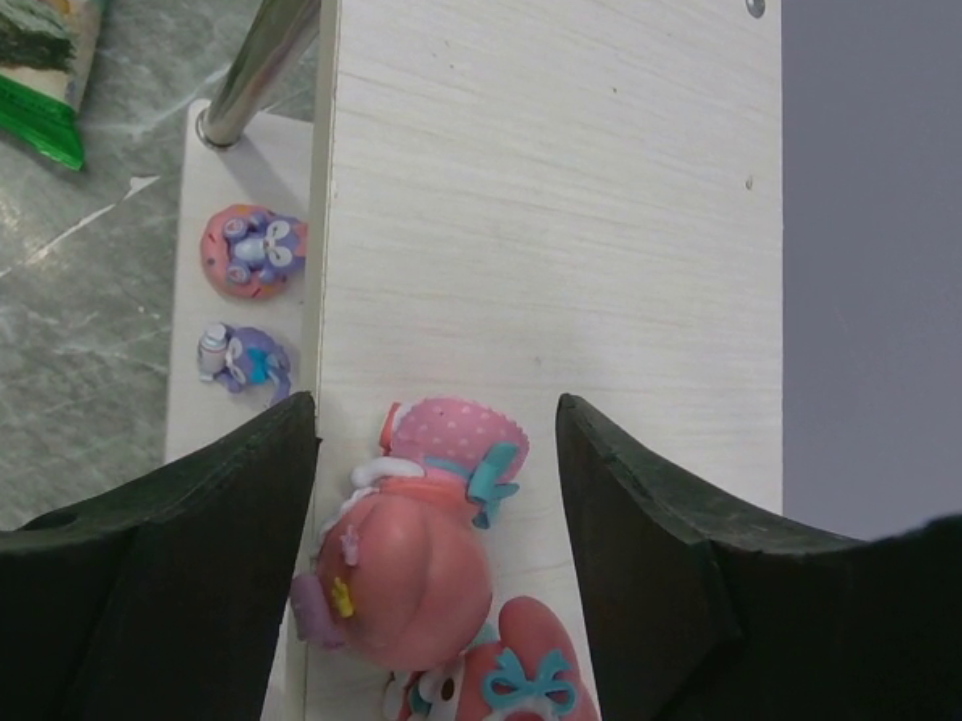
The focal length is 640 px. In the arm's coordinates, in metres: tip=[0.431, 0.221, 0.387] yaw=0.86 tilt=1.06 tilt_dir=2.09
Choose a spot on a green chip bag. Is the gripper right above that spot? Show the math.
Green chip bag: at (16, 12)
Spot straight below the gripper: (408, 407)
Error right in the image: about -0.116 m
Error up in the image: about 0.219 m
Image right, in the arm's axes = (cos(yaw), sin(yaw)) = (cos(0.86), sin(0.86)) = (0.652, 0.758)
Image up, in the arm's axes = (-sin(yaw), cos(yaw)) = (-0.758, 0.652)
Move = error right * image right + error up * image up = -0.116 * (0.652, 0.758) + 0.219 * (-0.758, 0.652) = (-0.242, 0.055) m
Goal = tip + move = (0.431, 0.221) + (-0.242, 0.055) = (0.189, 0.276) m
Length of the move = sqrt((-0.242)^2 + 0.055^2) = 0.248 m
Lined up (within 0.02 m)? 0.248 >= 0.02, so no
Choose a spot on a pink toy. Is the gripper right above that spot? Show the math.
Pink toy: at (397, 591)
Spot straight below the gripper: (408, 407)
Error right in the image: about -0.019 m
Error up in the image: about -0.033 m
Image right, in the arm's axes = (cos(yaw), sin(yaw)) = (cos(0.86), sin(0.86)) = (0.652, 0.758)
Image up, in the arm's axes = (-sin(yaw), cos(yaw)) = (-0.758, 0.652)
Move = error right * image right + error up * image up = -0.019 * (0.652, 0.758) + (-0.033) * (-0.758, 0.652) = (0.013, -0.036) m
Goal = tip + move = (0.431, 0.221) + (0.013, -0.036) = (0.444, 0.185) m
Length of the move = sqrt(0.013^2 + (-0.036)^2) = 0.038 m
Lined up (within 0.02 m)? 0.038 >= 0.02, so no
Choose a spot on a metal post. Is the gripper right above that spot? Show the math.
Metal post: at (286, 26)
Spot straight below the gripper: (408, 407)
Error right in the image: about -0.003 m
Error up in the image: about 0.163 m
Image right, in the arm's axes = (cos(yaw), sin(yaw)) = (cos(0.86), sin(0.86)) = (0.652, 0.758)
Image up, in the arm's axes = (-sin(yaw), cos(yaw)) = (-0.758, 0.652)
Move = error right * image right + error up * image up = -0.003 * (0.652, 0.758) + 0.163 * (-0.758, 0.652) = (-0.126, 0.104) m
Goal = tip + move = (0.431, 0.221) + (-0.126, 0.104) = (0.305, 0.325) m
Length of the move = sqrt((-0.126)^2 + 0.104^2) = 0.163 m
Lined up (within 0.02 m)? 0.163 >= 0.02, so no
